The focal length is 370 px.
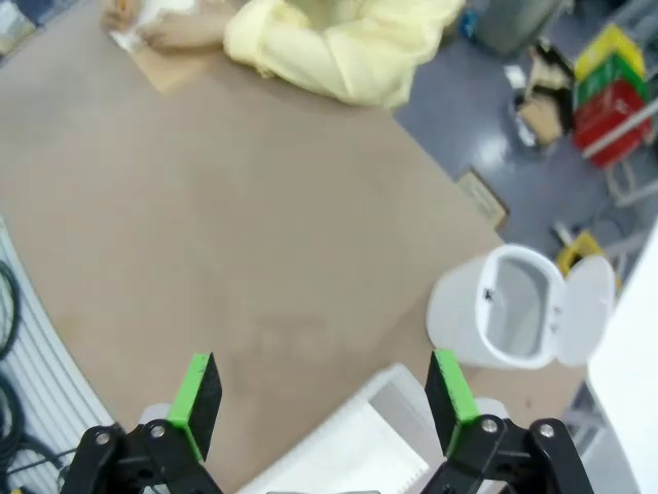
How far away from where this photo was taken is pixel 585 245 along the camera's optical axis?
143.5cm

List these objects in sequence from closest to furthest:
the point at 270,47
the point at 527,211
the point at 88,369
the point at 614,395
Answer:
the point at 88,369 < the point at 270,47 < the point at 614,395 < the point at 527,211

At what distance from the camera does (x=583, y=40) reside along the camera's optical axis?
2145 millimetres

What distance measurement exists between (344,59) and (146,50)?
350mm

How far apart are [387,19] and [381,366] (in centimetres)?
48.3

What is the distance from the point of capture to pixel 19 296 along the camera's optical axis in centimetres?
53.1

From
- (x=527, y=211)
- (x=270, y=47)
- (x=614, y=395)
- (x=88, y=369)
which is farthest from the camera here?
(x=527, y=211)

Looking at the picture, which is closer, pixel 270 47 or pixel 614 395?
pixel 270 47

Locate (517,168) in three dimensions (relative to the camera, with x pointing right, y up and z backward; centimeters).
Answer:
(94.3, 44.6, -168.2)

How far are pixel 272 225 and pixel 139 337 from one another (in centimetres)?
23.2

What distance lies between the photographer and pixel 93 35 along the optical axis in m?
0.515

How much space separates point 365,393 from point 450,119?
5.289ft

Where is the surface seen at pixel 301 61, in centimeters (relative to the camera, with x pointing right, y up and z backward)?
(-4.1, 28.4, -49.1)

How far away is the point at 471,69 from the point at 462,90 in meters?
0.197

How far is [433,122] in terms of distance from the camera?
165.2cm

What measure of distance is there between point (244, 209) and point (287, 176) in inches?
3.01

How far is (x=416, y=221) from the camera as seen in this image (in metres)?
0.528

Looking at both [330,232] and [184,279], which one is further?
[330,232]

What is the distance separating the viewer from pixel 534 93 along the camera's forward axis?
5.916 ft

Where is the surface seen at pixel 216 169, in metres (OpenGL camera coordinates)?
(-0.159, 0.123, -0.498)

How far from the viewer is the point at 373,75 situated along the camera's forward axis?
0.494 metres

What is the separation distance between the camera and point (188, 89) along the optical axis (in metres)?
0.518

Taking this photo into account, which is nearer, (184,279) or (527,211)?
(184,279)
